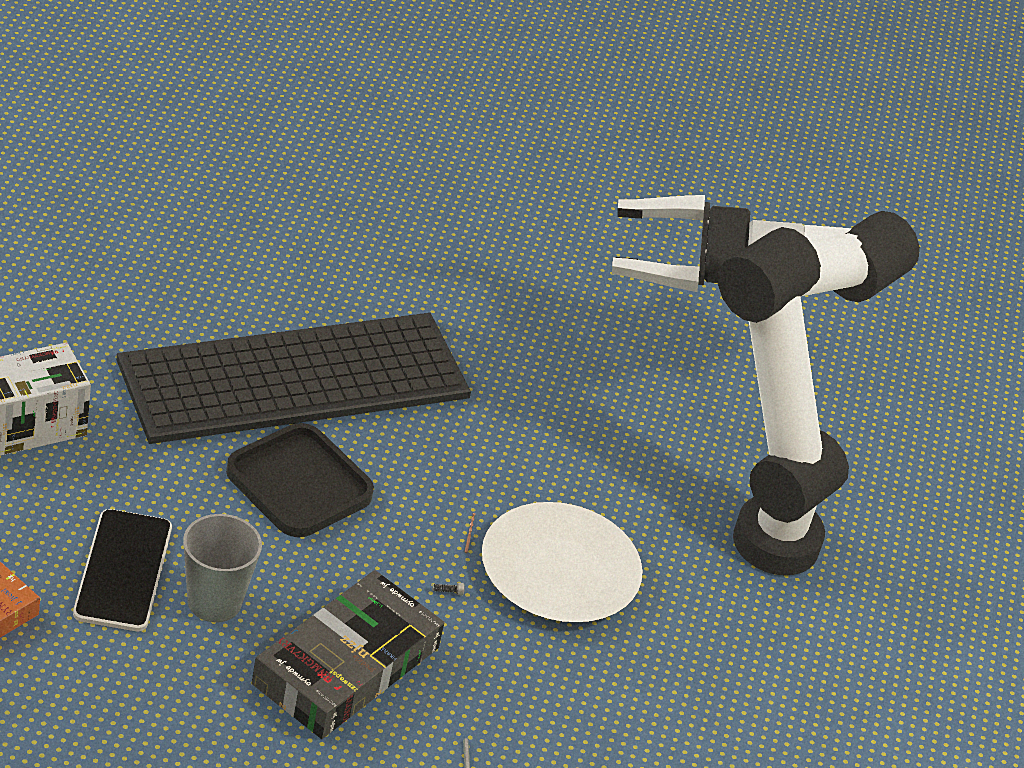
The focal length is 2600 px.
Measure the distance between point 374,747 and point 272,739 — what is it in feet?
0.315

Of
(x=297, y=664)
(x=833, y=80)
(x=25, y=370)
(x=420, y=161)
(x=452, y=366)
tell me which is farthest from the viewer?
(x=833, y=80)

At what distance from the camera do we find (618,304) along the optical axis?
297.9 centimetres

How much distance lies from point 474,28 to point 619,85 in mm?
203

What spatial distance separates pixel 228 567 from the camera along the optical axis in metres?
2.546

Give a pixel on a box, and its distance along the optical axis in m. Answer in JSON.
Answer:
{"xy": [347, 653], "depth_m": 2.471}

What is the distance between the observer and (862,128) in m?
3.316

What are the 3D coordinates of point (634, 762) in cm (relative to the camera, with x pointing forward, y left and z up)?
(248.6, -11.7, -36.2)

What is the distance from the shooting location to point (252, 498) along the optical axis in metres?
2.648

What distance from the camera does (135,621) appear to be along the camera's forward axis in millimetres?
2498

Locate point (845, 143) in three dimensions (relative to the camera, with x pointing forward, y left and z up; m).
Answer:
(3.286, -0.421, 0.304)

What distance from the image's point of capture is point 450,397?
9.205ft

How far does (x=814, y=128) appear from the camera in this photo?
329.8 cm

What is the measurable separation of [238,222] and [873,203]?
2.602 feet

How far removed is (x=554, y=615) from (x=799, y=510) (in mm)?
273

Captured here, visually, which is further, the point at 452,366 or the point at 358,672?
the point at 452,366

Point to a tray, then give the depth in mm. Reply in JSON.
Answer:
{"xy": [299, 480], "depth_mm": 2682}

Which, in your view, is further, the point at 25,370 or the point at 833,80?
the point at 833,80

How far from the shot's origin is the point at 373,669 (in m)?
2.462
